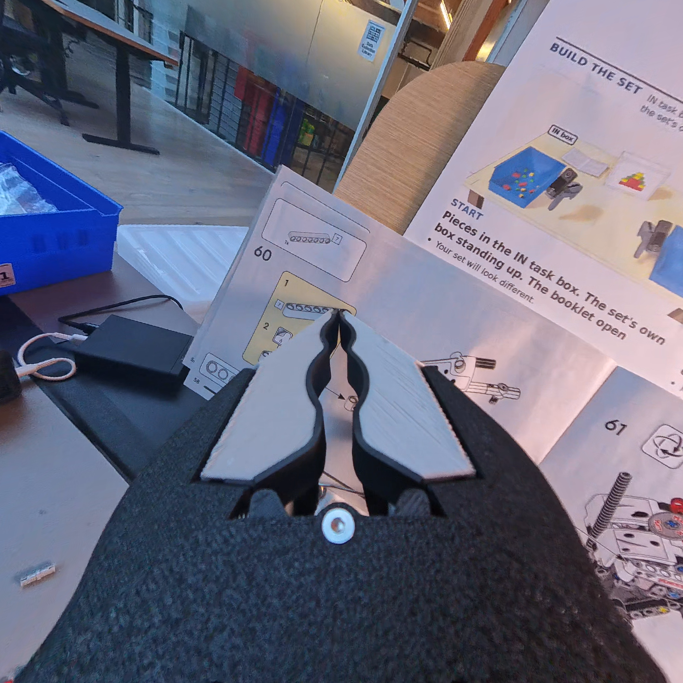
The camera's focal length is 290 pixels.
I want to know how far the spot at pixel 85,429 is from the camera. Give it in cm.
26.8
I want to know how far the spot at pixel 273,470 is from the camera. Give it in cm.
6.5
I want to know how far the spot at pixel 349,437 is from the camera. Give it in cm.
14.8
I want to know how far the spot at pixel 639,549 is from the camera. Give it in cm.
13.3
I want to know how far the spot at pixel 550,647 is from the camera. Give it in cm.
3.9
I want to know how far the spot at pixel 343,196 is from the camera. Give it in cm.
15.4
